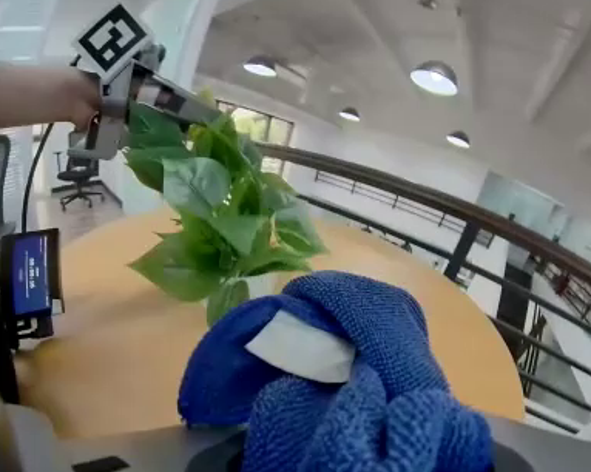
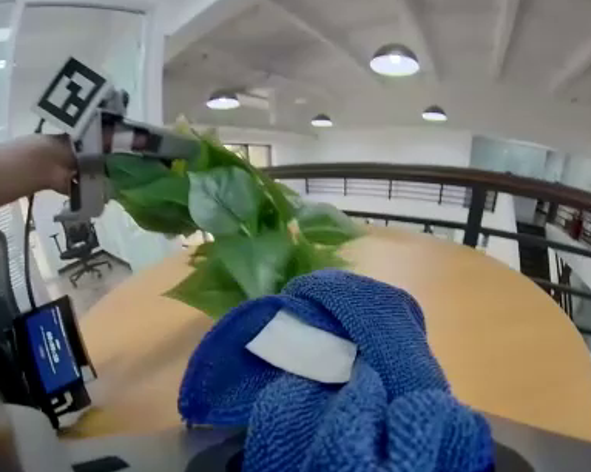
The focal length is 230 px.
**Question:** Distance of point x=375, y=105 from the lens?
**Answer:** 582 cm

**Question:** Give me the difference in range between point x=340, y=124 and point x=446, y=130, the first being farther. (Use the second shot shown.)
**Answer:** 157 cm

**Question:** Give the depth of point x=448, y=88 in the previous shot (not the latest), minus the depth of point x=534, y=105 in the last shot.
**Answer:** -151 cm

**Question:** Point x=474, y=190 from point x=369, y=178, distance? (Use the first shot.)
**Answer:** 580 cm

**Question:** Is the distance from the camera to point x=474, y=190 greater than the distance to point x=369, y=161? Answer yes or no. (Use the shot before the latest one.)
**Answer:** No

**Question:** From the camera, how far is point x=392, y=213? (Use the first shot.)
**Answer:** 641 cm

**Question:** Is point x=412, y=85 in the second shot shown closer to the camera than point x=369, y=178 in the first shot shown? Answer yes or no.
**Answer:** No

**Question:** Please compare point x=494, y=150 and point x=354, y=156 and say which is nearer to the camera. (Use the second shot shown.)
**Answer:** Point x=494, y=150

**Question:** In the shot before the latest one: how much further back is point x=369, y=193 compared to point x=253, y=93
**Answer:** 183 cm

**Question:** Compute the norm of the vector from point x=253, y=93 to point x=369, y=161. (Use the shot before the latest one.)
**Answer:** 359 cm

